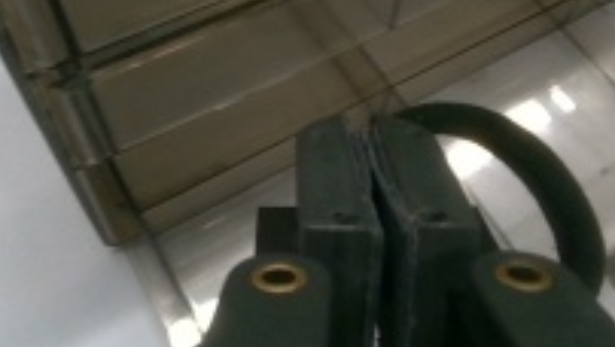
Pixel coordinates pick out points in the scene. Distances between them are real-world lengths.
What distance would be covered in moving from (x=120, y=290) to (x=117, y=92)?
0.208 feet

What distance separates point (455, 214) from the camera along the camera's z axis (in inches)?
3.10

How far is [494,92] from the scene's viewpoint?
0.20 m

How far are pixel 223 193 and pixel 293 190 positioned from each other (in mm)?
19

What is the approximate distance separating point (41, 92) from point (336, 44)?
6.9 cm

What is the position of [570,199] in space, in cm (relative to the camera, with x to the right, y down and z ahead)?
(3.8, 0.4, 9.7)

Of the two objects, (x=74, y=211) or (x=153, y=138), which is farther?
(x=74, y=211)

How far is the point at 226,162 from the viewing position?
6.73 inches

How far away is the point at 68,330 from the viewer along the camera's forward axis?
162mm

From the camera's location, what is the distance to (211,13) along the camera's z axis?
12.0 centimetres

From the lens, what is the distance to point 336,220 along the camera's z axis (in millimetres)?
80

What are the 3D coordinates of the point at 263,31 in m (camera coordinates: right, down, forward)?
(-0.009, -0.029, 0.133)

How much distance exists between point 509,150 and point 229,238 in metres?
0.09

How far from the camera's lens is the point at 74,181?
0.14 m

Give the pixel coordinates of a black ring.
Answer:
[540,181]

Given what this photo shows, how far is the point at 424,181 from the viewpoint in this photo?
0.280 feet

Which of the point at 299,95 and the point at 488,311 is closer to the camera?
the point at 488,311

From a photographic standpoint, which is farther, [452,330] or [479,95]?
[479,95]
